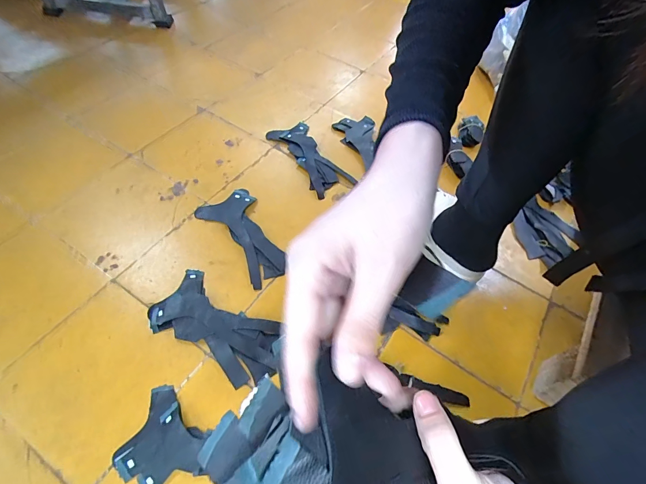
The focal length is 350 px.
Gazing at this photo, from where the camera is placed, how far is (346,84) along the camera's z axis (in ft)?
2.951

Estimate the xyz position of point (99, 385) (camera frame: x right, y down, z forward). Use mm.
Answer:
(-296, 191, 460)

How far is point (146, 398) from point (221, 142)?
0.497 metres

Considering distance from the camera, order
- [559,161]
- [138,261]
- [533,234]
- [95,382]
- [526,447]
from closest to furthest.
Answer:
[526,447] < [559,161] < [95,382] < [138,261] < [533,234]

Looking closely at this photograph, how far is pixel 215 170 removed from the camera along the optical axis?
68.6 cm

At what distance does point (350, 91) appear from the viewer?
889mm

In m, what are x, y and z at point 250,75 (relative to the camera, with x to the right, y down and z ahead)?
(-0.184, -0.419, 0.875)

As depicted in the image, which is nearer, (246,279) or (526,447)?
(526,447)

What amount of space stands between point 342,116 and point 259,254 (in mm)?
427

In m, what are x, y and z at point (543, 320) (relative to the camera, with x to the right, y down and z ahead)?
(0.363, 0.129, 0.571)

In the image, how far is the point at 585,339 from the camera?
0.452 metres

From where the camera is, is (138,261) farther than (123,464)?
Yes

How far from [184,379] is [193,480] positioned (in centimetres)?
11.8

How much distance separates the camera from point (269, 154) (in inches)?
28.62

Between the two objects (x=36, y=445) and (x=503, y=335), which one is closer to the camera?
(x=36, y=445)

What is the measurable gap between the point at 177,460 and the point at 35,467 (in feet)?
0.529

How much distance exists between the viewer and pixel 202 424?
1.447 feet

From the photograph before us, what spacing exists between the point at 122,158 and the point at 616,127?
757 mm

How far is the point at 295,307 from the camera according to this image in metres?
0.172

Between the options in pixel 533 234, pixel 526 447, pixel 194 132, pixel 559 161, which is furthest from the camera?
pixel 194 132

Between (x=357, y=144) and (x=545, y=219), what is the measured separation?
1.330ft

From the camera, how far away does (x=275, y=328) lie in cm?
51.8

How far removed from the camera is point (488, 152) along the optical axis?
1.317 feet
